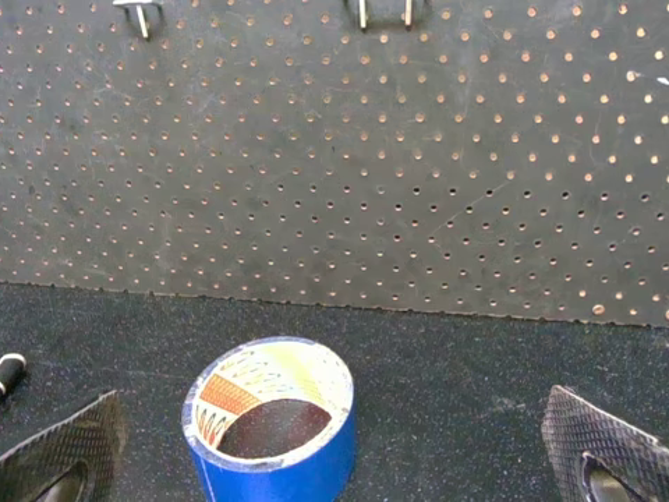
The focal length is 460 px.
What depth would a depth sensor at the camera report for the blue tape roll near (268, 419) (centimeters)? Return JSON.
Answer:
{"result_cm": 29.1}
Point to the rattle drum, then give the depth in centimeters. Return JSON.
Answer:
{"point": null, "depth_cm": null}
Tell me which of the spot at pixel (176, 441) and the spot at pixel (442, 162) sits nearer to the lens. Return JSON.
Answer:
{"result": "spot at pixel (176, 441)"}
